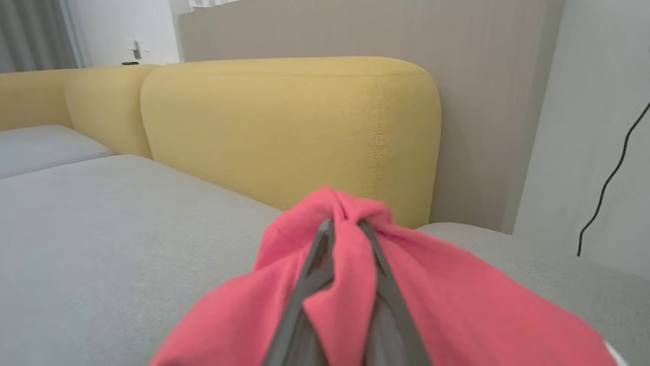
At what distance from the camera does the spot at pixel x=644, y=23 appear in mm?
668

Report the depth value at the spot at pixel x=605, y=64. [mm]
734

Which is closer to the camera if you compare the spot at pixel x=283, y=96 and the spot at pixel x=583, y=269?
spot at pixel x=583, y=269

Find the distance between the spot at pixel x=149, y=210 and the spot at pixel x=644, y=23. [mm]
1220

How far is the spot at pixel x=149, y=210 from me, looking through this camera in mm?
706

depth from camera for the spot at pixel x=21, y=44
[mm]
2478

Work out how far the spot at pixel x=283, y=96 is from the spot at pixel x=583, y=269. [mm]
663

